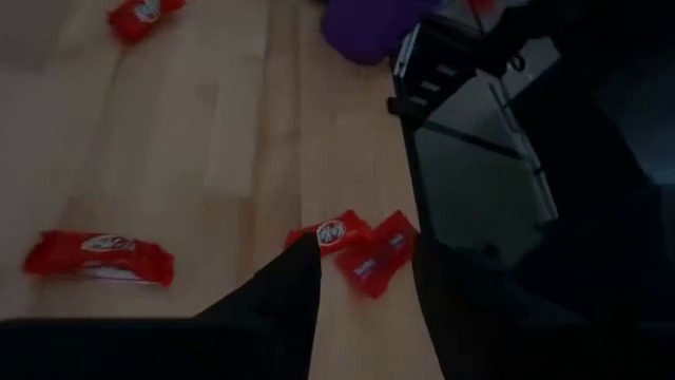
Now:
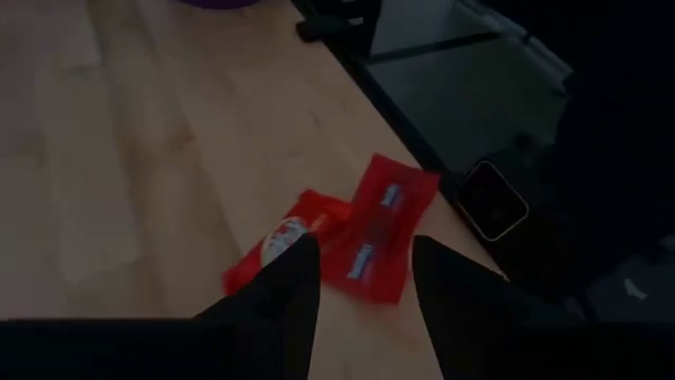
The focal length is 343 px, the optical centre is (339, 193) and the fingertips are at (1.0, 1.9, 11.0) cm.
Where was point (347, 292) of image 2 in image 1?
[347, 279]
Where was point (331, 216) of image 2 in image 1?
[360, 233]
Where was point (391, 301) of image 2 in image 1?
[373, 296]
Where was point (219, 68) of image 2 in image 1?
[332, 102]
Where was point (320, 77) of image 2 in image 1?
[387, 140]
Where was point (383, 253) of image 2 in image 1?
[379, 270]
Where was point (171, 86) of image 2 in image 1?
[299, 99]
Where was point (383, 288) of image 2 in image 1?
[372, 288]
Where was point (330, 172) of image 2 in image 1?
[369, 206]
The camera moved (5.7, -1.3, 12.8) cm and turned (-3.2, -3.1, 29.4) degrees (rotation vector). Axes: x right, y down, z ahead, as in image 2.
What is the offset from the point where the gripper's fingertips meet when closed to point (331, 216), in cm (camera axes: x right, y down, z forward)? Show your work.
In image 1: (360, 233)
Lens distortion: small
With the camera's turn undone = (360, 233) rotated by (3.2, 3.1, -29.4) degrees = (390, 195)
Disparity in x = 390 - 331 = 59 px
Pixels from centre = 390 - 339 = 51 px
Depth = (focal length * move right - pixels from centre * move ahead) / disparity = (343 * 5.7 - 51 * 12.8) / 59 = (1955.1 - 652.8) / 59 = 1302.3 / 59 = 22.1 cm
Right of the camera = (x - centre x) * depth / focal length = (331 - 339) * 22.1 / 343 = -0.5 cm
Down from the camera = (y - centre y) * depth / focal length = (216 - 193) * 22.1 / 343 = 1.5 cm
Offset = (right, down, depth) - fingertips = (-0.5, 1.5, 22.1) - (1.0, 1.9, 11.0) = (-1.5, -0.4, 11.1) cm
Is that point where the fingertips would close? no
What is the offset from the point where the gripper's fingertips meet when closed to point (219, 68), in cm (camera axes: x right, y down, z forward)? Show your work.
In image 1: (332, 102)
Lens distortion: small
With the camera's turn undone = (332, 102) rotated by (3.2, 3.1, -29.4) degrees = (301, 93)
Disparity in x = 301 - 219 = 82 px
Pixels from centre = 301 - 339 = -38 px
Depth = (focal length * move right - pixels from centre * move ahead) / disparity = (343 * 5.7 - (-38) * 12.8) / 82 = (1955.1 - (-486.4)) / 82 = 2441.5 / 82 = 29.8 cm
Right of the camera = (x - centre x) * depth / focal length = (219 - 339) * 29.8 / 343 = -10.4 cm
Down from the camera = (y - centre y) * depth / focal length = (68 - 193) * 29.8 / 343 = -10.9 cm
Offset = (right, down, depth) - fingertips = (-10.4, -10.9, 29.8) - (1.0, 1.9, 11.0) = (-11.4, -12.8, 18.8) cm
Is that point where the fingertips would close? no
